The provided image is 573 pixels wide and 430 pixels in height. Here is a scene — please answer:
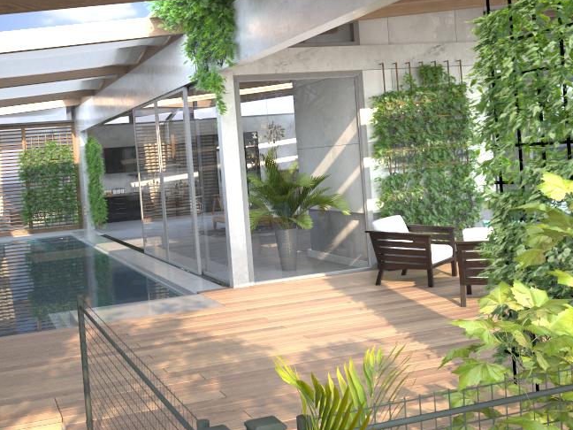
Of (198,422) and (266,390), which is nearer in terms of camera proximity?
(198,422)

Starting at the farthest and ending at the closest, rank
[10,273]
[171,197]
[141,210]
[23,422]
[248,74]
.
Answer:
[141,210], [10,273], [171,197], [248,74], [23,422]

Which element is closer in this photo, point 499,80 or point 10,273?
point 499,80

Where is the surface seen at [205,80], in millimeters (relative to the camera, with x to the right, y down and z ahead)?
(-1000, -1669, 9594)

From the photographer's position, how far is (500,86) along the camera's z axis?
16.0ft

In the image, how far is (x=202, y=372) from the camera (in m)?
6.00

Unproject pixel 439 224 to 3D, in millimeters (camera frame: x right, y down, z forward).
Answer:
(2044, 118, 10712)

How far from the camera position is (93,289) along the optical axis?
435 inches

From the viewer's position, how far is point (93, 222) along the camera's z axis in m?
20.8

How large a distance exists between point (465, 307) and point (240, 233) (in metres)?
3.15

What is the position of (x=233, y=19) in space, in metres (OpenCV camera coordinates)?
(-0.60, -2.23, 8.87)

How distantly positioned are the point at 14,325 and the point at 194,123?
3.88m

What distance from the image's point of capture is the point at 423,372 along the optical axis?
566cm

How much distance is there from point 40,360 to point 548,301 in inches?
215

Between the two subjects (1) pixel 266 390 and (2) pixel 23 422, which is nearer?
(2) pixel 23 422

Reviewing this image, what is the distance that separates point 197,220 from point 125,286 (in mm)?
1403

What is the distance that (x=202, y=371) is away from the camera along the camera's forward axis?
6.05 m

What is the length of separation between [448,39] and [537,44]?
6678mm

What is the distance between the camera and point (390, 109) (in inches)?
410

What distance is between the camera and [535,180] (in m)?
4.50

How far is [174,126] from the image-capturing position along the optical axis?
1180 centimetres

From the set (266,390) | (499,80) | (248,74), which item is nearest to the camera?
(499,80)

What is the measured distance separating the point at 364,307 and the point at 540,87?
404 centimetres
